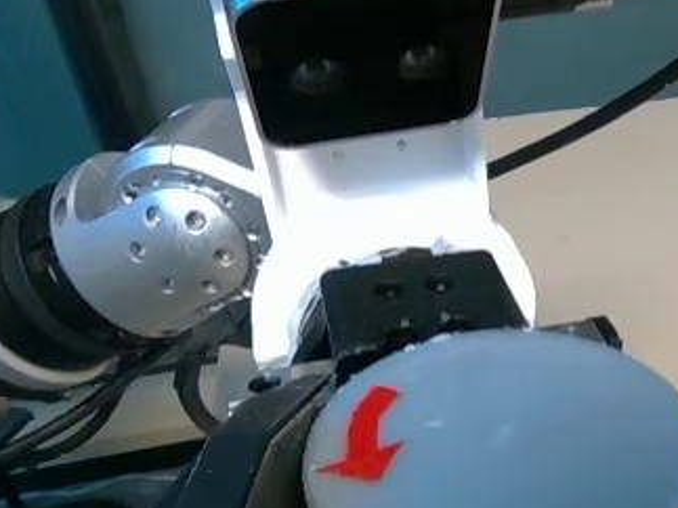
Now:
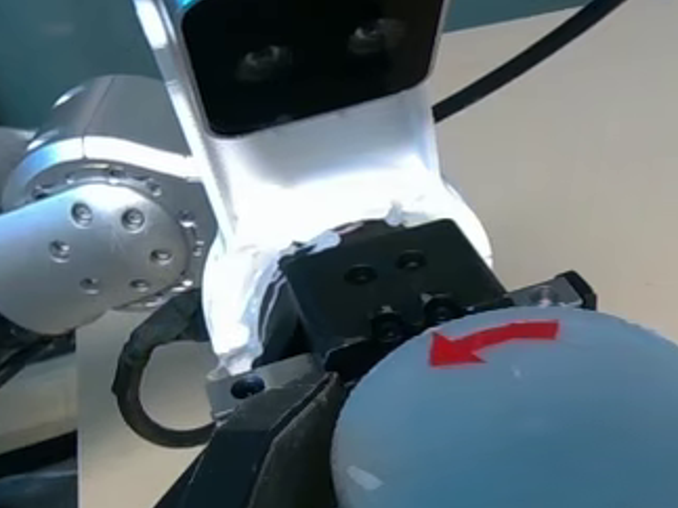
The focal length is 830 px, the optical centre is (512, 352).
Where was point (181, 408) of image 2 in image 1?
hidden
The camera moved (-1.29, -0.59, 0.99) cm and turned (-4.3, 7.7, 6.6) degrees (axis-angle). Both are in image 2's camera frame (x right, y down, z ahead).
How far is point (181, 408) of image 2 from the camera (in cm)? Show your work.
Match in image 1: hidden, so can't triangulate
Depth by eye ≈ 40.7 cm
